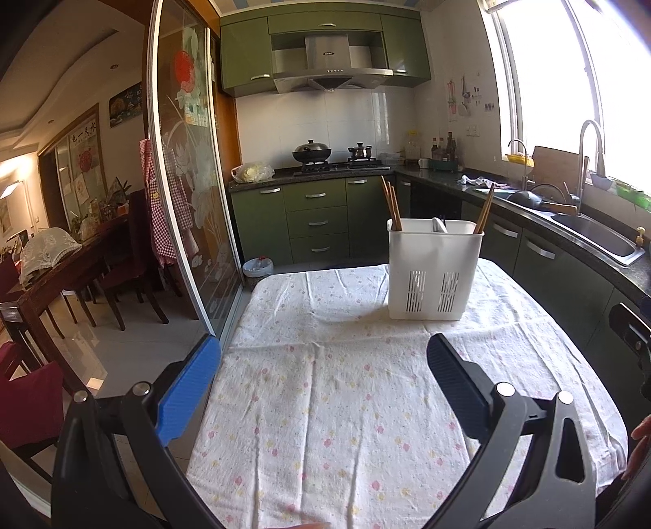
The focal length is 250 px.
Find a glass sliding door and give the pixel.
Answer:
(182, 203)

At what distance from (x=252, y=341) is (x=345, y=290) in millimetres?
215

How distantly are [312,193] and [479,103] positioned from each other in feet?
4.780

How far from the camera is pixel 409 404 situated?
25.9 centimetres

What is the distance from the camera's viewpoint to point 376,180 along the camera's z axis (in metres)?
1.807

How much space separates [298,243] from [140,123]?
211.2 cm

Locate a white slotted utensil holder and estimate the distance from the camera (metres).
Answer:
(433, 272), 0.347 metres

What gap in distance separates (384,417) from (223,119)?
226.2 centimetres

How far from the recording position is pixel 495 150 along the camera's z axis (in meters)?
1.249

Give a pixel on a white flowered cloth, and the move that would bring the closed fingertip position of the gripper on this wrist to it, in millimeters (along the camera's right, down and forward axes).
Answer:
(346, 390), offset (30, 123, 162)

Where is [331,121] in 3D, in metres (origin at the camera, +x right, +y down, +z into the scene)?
(0.074, -1.360, 2.065)

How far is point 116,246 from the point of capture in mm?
1695

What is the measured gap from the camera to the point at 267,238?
1.966 metres

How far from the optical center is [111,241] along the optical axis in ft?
5.196

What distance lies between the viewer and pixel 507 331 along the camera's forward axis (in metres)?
0.324

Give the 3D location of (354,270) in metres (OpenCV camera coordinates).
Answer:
(0.073, 0.007, 0.580)

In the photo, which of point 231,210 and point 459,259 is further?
point 231,210

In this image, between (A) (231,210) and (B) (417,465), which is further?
(A) (231,210)

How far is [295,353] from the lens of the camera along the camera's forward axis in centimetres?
35.9

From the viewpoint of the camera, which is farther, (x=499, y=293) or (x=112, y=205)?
(x=112, y=205)
